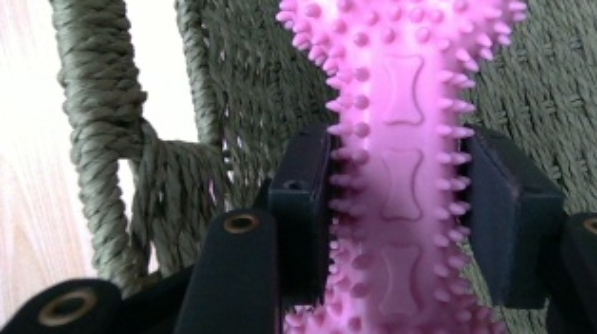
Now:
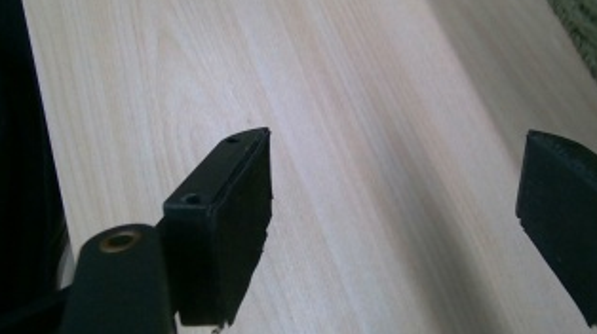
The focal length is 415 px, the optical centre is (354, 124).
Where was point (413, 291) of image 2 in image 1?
out of view
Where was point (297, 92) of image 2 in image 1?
hidden
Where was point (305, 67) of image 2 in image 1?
hidden
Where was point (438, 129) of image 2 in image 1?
out of view
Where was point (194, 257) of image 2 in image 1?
on the gripper
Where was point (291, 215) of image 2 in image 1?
out of view
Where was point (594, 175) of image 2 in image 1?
on the gripper
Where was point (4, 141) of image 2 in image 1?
out of view
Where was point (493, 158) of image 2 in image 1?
out of view
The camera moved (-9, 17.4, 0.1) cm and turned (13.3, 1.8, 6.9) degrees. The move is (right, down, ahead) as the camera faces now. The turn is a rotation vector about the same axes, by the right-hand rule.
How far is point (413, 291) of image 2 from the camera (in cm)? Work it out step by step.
In image 1: out of view, so can't triangulate
Estimated depth: about 15.1 cm
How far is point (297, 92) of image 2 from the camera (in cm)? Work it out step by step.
In image 1: hidden, so can't triangulate
Estimated depth: about 17.9 cm
